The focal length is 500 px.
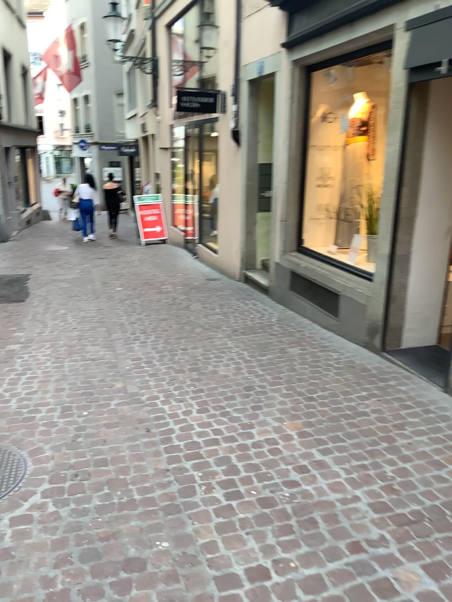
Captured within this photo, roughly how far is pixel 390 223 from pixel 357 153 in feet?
3.42

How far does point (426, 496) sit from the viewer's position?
7.90ft

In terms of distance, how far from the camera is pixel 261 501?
2.41 metres

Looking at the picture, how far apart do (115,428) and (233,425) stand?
0.74 m

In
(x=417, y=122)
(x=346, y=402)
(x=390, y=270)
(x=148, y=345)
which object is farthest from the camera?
(x=148, y=345)

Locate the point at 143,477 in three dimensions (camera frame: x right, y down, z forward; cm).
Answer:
(-43, 96, 262)

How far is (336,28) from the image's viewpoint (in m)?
4.36

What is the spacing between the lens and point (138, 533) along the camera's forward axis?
2.20m

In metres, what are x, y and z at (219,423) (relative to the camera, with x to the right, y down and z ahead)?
(-0.04, 0.82, 3.19)

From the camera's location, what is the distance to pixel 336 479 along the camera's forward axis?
256cm

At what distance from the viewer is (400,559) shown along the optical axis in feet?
6.60

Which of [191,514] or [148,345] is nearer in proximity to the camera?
[191,514]

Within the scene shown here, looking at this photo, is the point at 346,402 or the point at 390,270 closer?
the point at 346,402

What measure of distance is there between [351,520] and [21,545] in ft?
4.73

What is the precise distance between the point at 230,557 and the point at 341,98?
166 inches

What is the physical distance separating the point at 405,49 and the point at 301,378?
2.54 m

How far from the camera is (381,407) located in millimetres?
3320

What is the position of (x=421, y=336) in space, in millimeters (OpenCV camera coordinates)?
(1696, 362, 4316)

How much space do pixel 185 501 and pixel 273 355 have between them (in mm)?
2107

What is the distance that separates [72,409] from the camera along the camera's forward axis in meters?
3.39

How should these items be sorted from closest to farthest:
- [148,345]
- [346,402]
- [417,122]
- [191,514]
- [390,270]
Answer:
[191,514] → [346,402] → [417,122] → [390,270] → [148,345]

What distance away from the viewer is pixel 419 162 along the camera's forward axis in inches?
153
